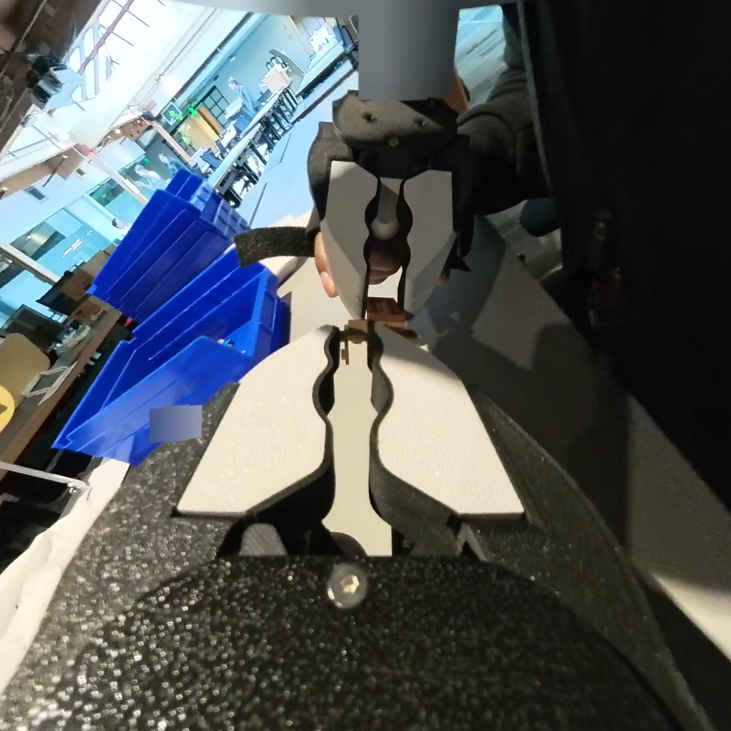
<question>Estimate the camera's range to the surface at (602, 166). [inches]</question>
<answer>6.6 inches</answer>
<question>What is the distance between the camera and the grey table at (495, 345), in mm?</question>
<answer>252 millimetres</answer>
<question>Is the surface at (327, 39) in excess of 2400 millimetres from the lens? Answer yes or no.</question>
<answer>Yes</answer>
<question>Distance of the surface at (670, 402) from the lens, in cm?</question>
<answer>18.0 centimetres</answer>
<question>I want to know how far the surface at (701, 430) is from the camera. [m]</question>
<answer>0.167 metres</answer>
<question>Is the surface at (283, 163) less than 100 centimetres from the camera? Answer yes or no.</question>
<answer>No</answer>
